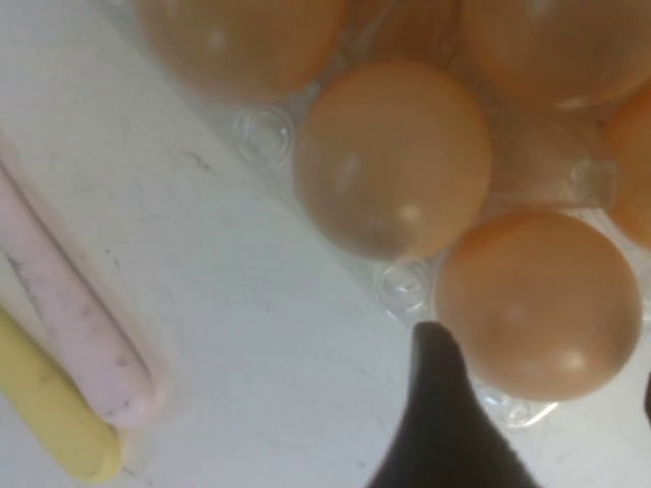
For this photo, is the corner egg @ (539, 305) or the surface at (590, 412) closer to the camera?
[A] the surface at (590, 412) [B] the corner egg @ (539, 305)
B
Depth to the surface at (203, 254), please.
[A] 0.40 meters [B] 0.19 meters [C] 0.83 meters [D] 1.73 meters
B
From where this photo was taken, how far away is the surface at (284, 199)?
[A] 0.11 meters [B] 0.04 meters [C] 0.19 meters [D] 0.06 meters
C
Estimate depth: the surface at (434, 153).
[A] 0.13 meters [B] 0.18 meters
A
